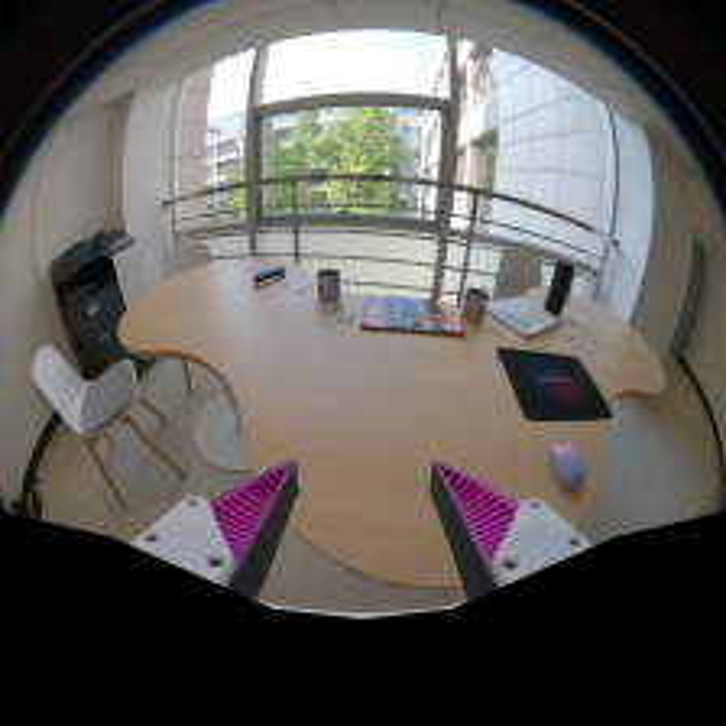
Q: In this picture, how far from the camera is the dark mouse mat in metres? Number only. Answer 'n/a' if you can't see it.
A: 0.555
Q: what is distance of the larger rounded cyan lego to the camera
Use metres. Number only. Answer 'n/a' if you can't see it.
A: n/a
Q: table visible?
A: Yep
